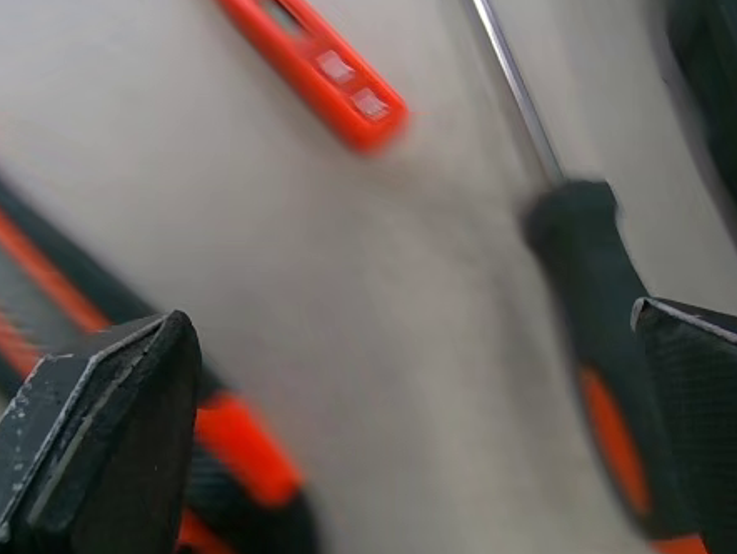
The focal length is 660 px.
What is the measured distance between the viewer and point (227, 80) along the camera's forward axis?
17.2 centimetres

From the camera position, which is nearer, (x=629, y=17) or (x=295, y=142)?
(x=295, y=142)

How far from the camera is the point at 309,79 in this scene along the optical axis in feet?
0.564

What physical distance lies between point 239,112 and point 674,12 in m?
0.142

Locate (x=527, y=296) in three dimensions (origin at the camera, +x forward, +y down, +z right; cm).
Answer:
(16.4, 0.5, 4.0)

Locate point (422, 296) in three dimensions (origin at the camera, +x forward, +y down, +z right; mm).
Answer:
(159, 5, 13)

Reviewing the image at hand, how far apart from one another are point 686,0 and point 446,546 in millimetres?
177

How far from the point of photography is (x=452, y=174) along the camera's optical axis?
0.175m

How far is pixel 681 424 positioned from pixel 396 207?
0.310 ft

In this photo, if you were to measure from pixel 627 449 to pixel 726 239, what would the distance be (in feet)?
0.222

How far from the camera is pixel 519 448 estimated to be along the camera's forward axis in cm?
14.8

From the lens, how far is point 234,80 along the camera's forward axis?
172mm

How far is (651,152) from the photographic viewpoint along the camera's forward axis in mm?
187

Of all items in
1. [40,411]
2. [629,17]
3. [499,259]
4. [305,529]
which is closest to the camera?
[40,411]

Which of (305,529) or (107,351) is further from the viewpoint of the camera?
(305,529)

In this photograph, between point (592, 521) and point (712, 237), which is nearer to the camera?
point (592, 521)

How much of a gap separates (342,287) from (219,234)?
0.031 metres

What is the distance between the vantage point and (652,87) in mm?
200

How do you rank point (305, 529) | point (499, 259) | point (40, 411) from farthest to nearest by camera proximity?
point (499, 259)
point (305, 529)
point (40, 411)

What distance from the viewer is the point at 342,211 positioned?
0.540 ft

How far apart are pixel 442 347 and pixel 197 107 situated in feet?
0.280

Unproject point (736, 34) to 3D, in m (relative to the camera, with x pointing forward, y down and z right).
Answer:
(0.188, -0.068, 0.103)

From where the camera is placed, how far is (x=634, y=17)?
8.36 inches
